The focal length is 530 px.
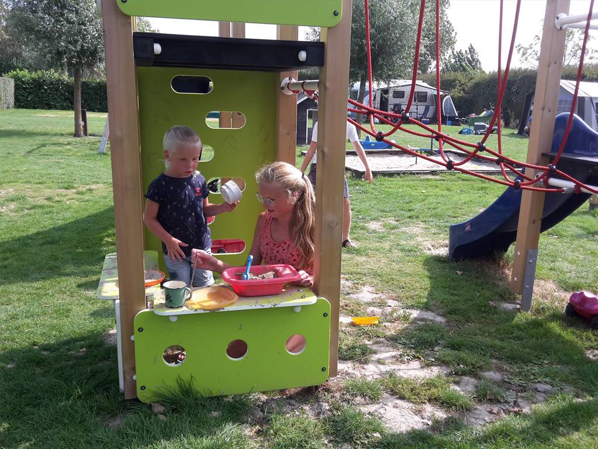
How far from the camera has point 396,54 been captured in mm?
20078

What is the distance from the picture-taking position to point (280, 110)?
3.94 m

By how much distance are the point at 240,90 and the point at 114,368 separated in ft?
6.99

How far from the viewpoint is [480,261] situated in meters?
5.11

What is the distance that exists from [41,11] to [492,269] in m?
14.6

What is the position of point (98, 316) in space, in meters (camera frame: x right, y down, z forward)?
(-1.40, 0.64, 3.74)

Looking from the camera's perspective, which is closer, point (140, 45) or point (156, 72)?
point (140, 45)

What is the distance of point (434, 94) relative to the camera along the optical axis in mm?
33906

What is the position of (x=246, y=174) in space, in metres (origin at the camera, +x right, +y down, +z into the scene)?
(-0.41, -0.39, 4.14)

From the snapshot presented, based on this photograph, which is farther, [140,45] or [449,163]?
[449,163]

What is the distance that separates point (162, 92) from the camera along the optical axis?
381cm

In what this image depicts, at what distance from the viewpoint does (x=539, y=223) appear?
163 inches

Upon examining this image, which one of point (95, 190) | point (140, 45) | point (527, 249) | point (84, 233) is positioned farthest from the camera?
point (95, 190)

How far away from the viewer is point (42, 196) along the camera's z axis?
25.6ft

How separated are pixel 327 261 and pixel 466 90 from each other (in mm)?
33021

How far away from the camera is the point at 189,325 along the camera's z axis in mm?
2537

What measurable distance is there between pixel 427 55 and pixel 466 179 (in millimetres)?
33780

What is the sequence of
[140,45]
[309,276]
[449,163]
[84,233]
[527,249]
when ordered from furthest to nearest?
1. [84,233]
2. [527,249]
3. [449,163]
4. [309,276]
5. [140,45]

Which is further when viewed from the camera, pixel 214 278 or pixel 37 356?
pixel 214 278

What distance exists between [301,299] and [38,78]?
1281 inches

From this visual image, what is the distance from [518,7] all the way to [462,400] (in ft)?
7.64

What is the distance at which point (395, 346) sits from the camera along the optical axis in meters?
3.46

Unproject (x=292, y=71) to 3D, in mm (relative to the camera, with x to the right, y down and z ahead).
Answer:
(-47, -1076, 3756)
